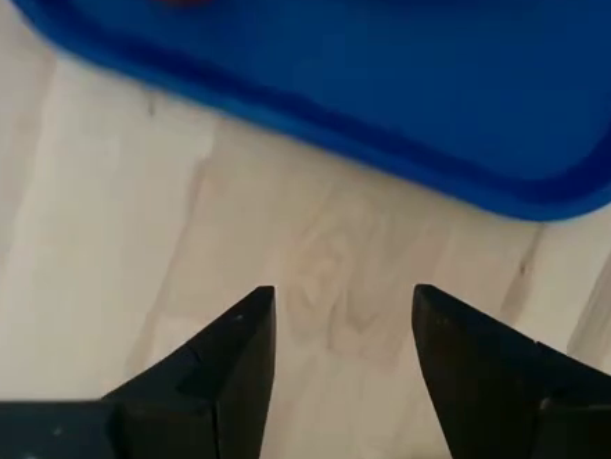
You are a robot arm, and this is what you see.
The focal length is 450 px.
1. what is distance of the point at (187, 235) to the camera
~252 mm
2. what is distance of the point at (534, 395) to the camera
~59 mm
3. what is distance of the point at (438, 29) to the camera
~237 mm
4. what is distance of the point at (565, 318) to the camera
~260 mm
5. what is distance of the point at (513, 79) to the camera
~241 mm
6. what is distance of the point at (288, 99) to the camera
~239 mm
